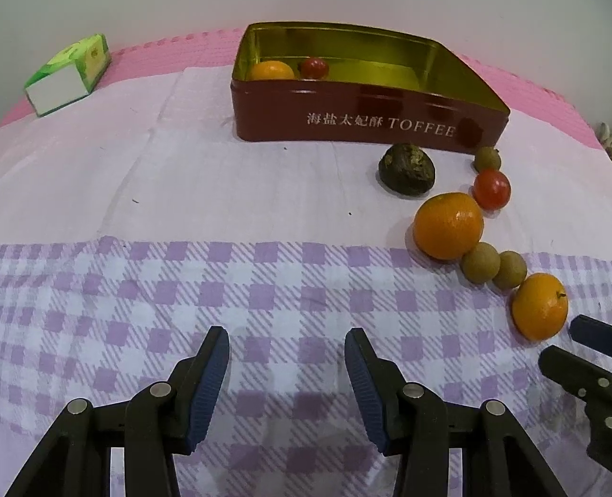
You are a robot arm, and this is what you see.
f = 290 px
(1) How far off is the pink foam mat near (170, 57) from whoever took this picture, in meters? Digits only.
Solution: 0.311
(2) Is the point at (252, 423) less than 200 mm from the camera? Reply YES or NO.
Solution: YES
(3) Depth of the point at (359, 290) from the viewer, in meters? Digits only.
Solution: 0.151
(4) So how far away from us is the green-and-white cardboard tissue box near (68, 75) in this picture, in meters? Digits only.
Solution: 0.228
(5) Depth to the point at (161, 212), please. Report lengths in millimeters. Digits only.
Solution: 169
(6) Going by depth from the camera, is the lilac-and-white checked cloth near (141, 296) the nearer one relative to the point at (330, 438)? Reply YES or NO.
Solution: NO
